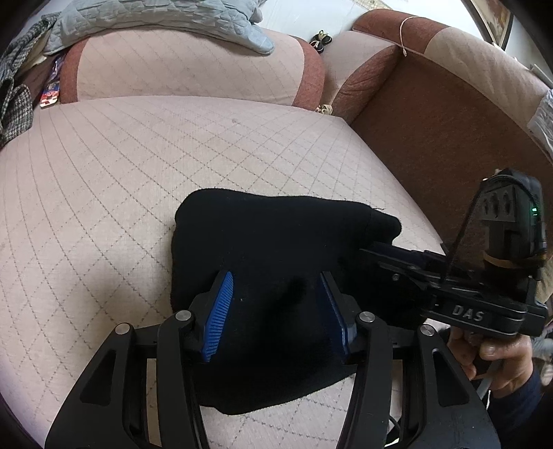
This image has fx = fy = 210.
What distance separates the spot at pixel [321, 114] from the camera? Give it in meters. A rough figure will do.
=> 0.59 m from the camera.
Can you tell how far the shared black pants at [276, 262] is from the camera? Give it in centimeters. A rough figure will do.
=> Estimated at 14 cm.
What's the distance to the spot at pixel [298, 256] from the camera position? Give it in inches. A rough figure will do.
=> Maybe 6 in.
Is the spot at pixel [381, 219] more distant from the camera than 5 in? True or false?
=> True.
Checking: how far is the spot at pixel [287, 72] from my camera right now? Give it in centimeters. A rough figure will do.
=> Approximately 48 cm.
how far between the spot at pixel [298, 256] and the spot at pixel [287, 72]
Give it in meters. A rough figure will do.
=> ~0.55 m
